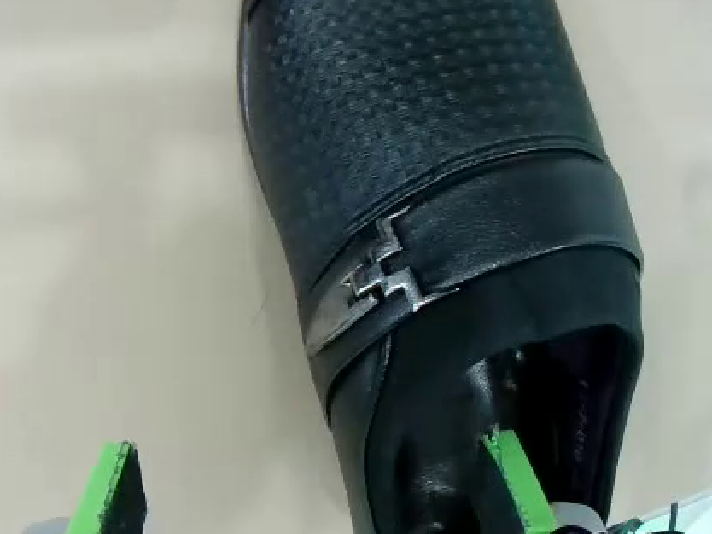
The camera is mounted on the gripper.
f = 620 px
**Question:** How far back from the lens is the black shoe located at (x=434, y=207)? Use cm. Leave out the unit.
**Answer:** 13.1

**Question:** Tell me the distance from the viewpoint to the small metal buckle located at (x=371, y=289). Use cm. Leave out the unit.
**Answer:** 13.3

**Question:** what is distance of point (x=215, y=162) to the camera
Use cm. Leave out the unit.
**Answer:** 18.9

